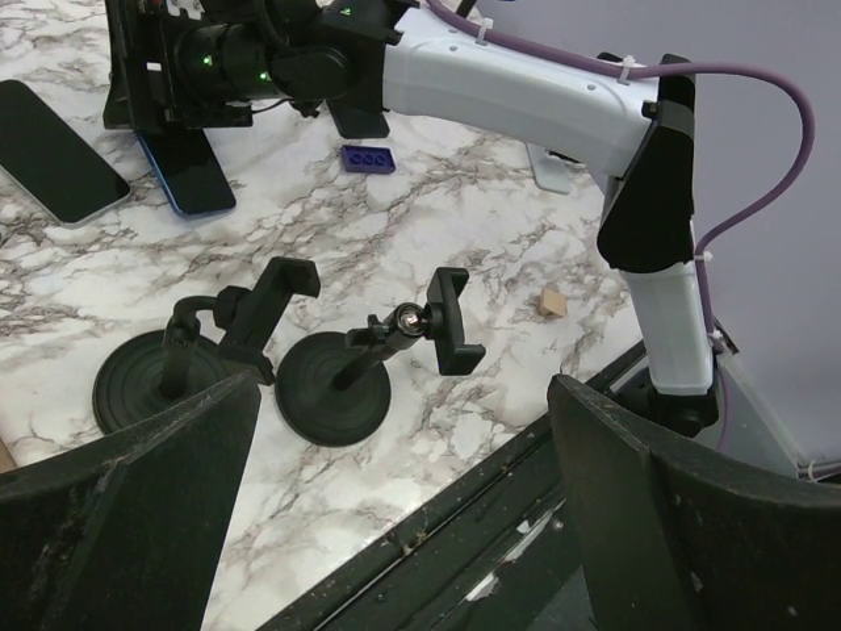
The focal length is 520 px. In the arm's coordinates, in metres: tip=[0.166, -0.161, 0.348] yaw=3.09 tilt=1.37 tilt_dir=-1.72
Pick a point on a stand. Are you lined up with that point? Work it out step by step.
Stand: pixel (331, 387)
Where the gripper would land if lowered vertically: (229, 514)
Error right in the image ≈ 0.071 m
Error up in the image ≈ 0.116 m
Image right, in the arm's axes = (cos(yaw), sin(yaw)) = (cos(3.09), sin(3.09)) = (-0.999, 0.052)
Image up, in the arm's axes = (-sin(yaw), cos(yaw)) = (-0.052, -0.999)
Move = error right · image right + error up · image up = 0.071 · (-0.999, 0.052) + 0.116 · (-0.052, -0.999) = (-0.077, -0.112) m
Target = tip + move = (0.166, -0.161) + (-0.077, -0.112) = (0.089, -0.273) m
Distance to move = √((-0.077)² + (-0.112)²) = 0.136 m
Lined up (within 0.02 m)? 0.136 ≥ 0.02, so no
